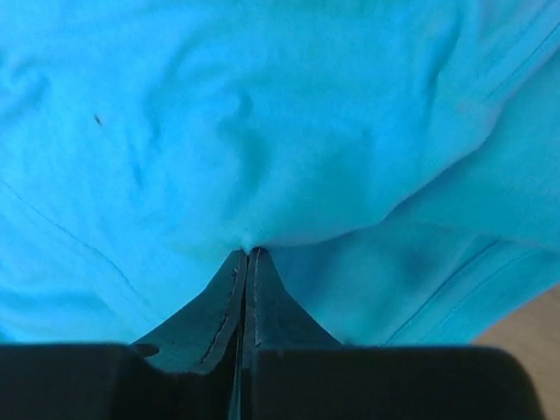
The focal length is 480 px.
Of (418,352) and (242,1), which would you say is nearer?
(418,352)

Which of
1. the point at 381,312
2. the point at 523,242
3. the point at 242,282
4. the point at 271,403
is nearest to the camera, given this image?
the point at 271,403

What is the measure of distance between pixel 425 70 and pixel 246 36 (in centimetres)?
6.2

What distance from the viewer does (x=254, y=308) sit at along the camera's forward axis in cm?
9.5

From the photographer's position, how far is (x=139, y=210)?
0.664ft

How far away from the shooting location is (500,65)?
14.4cm

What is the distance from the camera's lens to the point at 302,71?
16.5 cm

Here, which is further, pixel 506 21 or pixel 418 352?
pixel 506 21

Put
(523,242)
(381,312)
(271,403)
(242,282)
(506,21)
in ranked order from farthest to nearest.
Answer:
(381,312)
(523,242)
(506,21)
(242,282)
(271,403)

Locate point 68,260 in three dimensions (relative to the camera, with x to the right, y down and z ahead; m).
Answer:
(-0.101, 0.024, 0.223)

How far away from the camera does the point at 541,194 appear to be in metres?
0.156

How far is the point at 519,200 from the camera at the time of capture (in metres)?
0.158

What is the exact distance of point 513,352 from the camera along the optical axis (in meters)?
0.182

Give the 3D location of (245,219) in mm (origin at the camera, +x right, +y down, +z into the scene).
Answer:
(-14, 4, 185)

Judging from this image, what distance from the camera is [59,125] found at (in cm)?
19.7

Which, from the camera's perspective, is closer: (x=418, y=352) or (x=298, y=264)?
(x=418, y=352)

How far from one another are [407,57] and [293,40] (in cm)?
3.9

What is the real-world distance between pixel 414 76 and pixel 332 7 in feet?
0.115

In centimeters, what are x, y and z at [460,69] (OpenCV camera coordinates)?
(5.6, -4.4, 14.9)

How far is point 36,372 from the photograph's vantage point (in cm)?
3.3

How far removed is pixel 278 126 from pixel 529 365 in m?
0.130

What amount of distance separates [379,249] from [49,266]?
0.158m

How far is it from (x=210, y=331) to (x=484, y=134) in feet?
0.363
